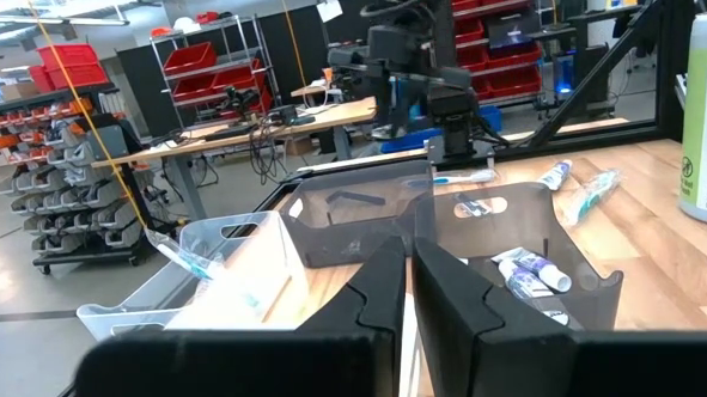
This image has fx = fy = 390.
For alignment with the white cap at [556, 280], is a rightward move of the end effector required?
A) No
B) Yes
B
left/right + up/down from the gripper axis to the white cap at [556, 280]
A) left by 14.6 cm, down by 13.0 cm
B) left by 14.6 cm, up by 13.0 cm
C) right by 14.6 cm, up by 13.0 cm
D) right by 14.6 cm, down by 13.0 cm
D
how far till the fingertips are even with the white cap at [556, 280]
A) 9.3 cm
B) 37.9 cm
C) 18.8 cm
C
